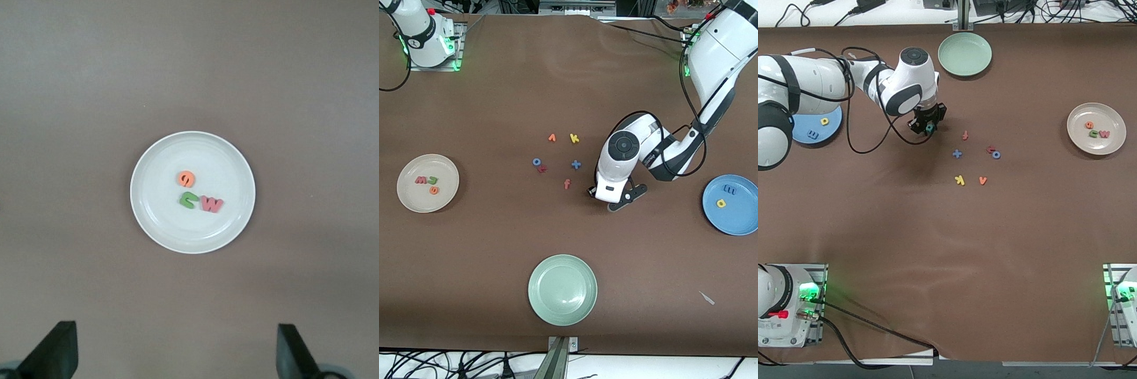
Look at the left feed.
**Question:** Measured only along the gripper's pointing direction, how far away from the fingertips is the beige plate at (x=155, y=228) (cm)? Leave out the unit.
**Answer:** 40.5

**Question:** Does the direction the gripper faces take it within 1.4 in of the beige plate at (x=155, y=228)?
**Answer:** No.

